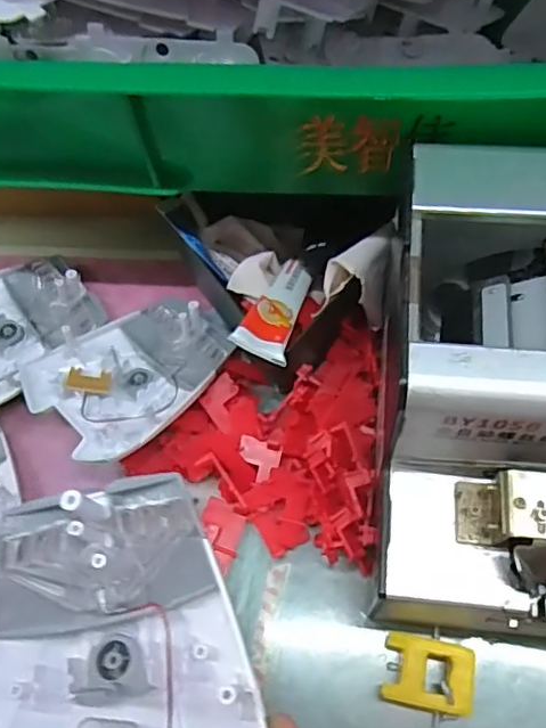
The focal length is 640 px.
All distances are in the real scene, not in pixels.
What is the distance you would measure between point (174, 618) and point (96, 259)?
284 millimetres

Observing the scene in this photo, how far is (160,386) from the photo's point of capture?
1.215 ft

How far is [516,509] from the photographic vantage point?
0.236 meters

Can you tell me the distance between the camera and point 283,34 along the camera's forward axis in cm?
29.9

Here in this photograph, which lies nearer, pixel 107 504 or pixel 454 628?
pixel 107 504

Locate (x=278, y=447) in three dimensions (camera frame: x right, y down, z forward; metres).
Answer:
(0.003, 0.044, 0.340)

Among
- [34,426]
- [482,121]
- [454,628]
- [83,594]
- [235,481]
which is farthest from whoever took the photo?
[34,426]

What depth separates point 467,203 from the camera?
0.254 meters

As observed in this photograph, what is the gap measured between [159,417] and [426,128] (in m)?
0.195

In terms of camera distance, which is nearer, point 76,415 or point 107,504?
point 107,504

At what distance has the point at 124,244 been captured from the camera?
0.435 m

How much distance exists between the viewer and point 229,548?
1.096ft

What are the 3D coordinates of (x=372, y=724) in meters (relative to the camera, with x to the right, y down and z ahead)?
(0.046, 0.167, 0.296)

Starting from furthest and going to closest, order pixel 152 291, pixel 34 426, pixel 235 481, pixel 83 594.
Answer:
1. pixel 152 291
2. pixel 34 426
3. pixel 235 481
4. pixel 83 594

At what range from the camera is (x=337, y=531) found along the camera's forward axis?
309 millimetres

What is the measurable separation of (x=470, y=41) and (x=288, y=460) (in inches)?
9.23

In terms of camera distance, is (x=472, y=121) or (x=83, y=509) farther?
(x=472, y=121)

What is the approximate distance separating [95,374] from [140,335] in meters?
0.036

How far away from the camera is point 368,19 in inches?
12.83

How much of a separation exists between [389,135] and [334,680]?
10.07 inches

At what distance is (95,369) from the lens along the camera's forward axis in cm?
38.8

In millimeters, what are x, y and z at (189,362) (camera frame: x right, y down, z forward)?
(-49, -1, 379)

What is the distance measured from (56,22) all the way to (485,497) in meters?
0.278
